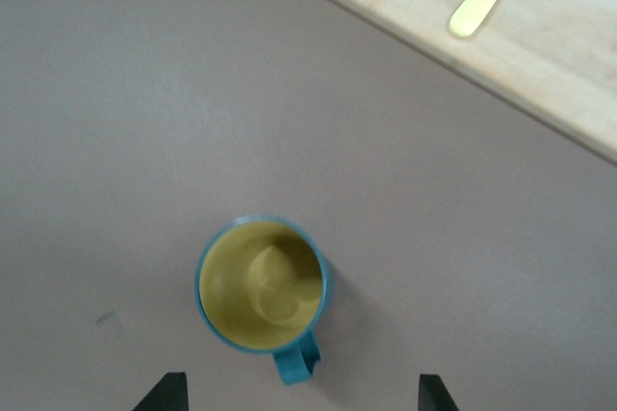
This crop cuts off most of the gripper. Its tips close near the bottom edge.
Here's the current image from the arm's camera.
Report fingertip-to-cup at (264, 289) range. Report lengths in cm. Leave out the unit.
17.6
